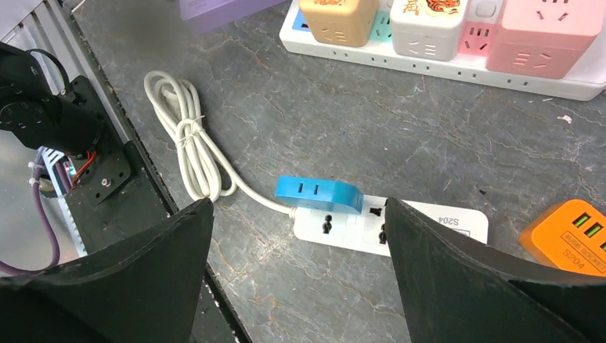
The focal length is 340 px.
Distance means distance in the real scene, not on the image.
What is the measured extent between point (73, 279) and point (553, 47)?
30.5 cm

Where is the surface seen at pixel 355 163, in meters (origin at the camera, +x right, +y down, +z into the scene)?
(0.052, -0.008, 0.339)

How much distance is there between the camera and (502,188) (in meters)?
0.294

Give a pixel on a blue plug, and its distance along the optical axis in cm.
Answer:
(318,195), 24.8 cm

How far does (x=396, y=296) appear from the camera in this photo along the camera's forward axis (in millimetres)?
298

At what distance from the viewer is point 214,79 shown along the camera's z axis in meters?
0.417

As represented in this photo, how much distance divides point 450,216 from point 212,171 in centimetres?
23.2

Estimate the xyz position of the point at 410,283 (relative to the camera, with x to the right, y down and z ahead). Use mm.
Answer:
(37, 38, 117)

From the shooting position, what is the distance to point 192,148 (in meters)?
0.367

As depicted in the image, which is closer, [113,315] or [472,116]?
[113,315]

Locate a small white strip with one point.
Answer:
(350, 229)

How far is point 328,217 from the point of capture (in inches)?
11.99

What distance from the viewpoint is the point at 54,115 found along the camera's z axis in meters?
0.363

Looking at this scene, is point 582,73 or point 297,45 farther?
point 297,45

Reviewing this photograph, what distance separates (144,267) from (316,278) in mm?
256

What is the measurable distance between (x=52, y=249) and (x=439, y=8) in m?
0.506

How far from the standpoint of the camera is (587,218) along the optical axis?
246 millimetres

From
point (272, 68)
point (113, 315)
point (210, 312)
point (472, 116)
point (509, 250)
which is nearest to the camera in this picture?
point (113, 315)

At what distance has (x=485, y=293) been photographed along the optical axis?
0.231 feet
